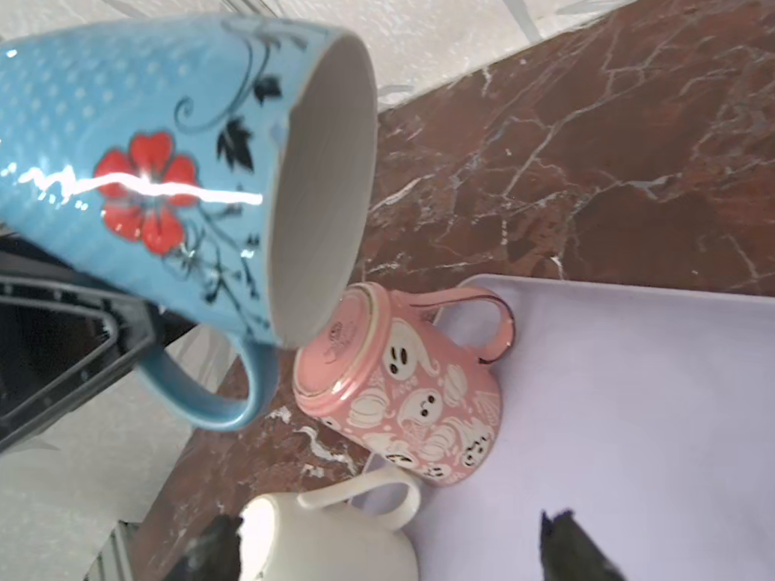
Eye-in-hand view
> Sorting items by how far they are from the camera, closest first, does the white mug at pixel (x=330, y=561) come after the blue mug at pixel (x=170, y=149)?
Yes
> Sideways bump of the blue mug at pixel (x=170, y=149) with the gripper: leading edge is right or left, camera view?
Left
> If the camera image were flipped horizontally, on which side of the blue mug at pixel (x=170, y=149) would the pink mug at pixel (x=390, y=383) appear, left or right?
Left
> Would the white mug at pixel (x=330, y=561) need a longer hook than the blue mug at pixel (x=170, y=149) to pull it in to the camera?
Yes
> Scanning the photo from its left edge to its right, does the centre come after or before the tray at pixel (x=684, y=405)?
Before
